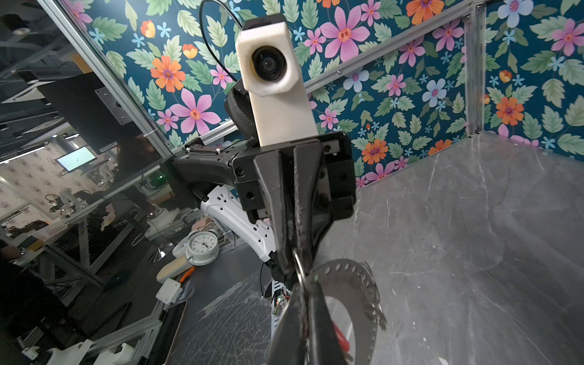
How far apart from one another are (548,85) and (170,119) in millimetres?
1058

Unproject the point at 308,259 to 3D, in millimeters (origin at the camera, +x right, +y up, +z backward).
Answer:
(1, -40, -104)

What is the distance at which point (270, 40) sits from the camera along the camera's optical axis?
12.0cm

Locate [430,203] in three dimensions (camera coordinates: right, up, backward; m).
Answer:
(0.356, -0.074, -0.591)

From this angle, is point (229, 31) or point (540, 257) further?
point (229, 31)

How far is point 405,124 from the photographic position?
2.507ft

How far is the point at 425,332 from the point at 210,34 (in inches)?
32.37

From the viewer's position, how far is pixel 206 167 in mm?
350

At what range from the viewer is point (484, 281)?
398 millimetres

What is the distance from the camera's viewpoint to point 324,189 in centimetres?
16.9

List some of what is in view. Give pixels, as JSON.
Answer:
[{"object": "keyring", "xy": [381, 318]}]

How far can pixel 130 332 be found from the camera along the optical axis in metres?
0.651

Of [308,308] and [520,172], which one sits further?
[520,172]

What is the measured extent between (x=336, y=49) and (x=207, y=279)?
0.828 metres

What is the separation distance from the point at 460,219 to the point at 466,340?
26.2cm

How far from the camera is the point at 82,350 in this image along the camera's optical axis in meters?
0.647

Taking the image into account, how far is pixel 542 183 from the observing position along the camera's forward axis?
50.1 cm

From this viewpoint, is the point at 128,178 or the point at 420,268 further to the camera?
the point at 128,178
